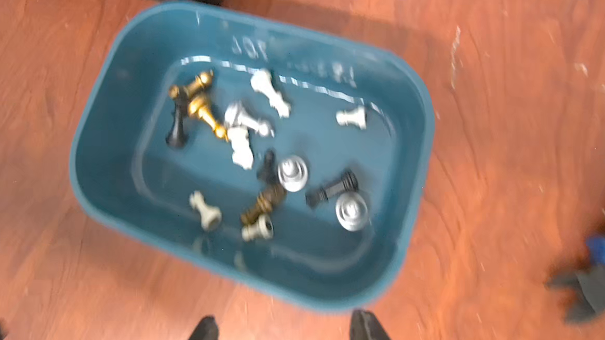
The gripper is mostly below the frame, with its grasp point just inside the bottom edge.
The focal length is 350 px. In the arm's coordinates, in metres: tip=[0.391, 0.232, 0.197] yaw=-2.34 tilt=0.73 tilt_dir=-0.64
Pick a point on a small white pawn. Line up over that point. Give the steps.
Small white pawn: at (209, 212)
Where the gripper would land: (321, 273)
Error right in the picture: about -0.093 m
Error up in the picture: about 0.043 m
Picture right, in the arm's axes = (cos(yaw), sin(yaw)) = (cos(-2.34), sin(-2.34)) = (-0.696, -0.718)
Picture up, in the arm's axes = (-sin(yaw), cos(yaw)) = (0.718, -0.696)
Move = error right * picture right + error up * picture up = -0.093 * (-0.696, -0.718) + 0.043 * (0.718, -0.696) = (0.096, 0.037) m
Goal = tip + move = (0.391, 0.232) + (0.096, 0.037) = (0.487, 0.269) m
Distance to move = sqrt(0.096^2 + 0.037^2) = 0.103 m
Lined up already (within 0.02 m)? 0.103 >= 0.02, so no
